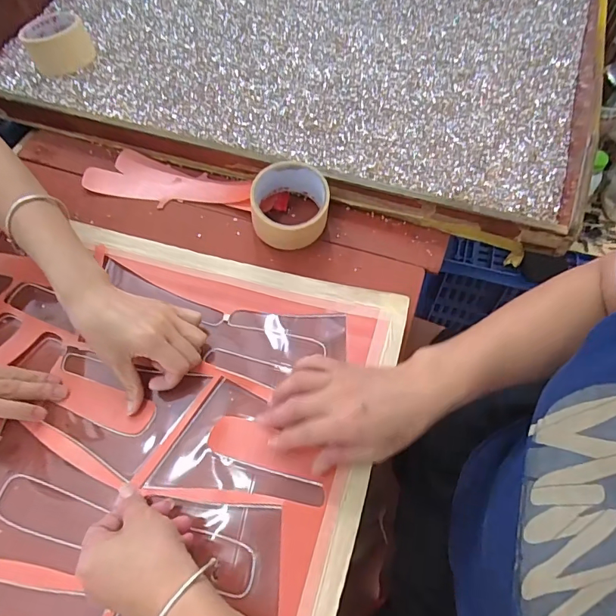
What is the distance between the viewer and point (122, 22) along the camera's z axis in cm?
73.2

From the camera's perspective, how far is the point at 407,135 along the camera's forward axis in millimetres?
592

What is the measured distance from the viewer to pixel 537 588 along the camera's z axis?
0.24 meters

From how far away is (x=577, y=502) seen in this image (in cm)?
24.6

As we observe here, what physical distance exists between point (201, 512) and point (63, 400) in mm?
179

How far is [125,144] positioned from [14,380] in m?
0.35

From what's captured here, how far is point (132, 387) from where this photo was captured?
1.369ft

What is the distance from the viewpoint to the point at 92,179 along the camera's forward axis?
0.57m

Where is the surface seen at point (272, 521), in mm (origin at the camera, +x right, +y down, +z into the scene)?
(-30, 182, 372)

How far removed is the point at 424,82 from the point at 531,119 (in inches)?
6.23

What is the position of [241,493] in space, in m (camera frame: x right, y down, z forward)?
(-0.058, 0.162, 0.382)

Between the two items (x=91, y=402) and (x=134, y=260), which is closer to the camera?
(x=91, y=402)

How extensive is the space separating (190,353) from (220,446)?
92mm

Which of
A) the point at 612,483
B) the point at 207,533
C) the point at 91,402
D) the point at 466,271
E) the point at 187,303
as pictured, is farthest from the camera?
the point at 466,271

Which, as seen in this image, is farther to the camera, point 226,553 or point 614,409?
point 226,553

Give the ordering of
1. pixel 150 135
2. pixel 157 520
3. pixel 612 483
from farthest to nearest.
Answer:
pixel 150 135 → pixel 157 520 → pixel 612 483

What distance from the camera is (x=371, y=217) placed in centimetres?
53.7

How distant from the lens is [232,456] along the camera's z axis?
40.1cm

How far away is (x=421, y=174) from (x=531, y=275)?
15.92 inches

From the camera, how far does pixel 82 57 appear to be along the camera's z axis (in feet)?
2.19

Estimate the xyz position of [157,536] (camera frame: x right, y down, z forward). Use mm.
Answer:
(-112, 170, 325)

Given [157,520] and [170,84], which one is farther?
[170,84]

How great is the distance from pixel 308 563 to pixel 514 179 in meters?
0.47
